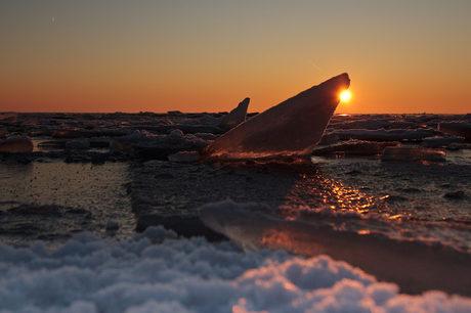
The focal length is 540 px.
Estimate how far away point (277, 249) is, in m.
1.282
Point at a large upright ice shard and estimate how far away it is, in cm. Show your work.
Position in the image: (283, 126)
Opposite edges: (202, 160), (349, 85)
Size in pixels = sqrt((349 - 202)^2 + (160 - 85)^2) = 165 px
Physical size ≈ 72.0 cm
Depth = focal length * physical size / size in pixels = 540 * 72.0 / 165 = 235.6 cm
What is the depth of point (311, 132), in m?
2.451
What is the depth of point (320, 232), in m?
1.324
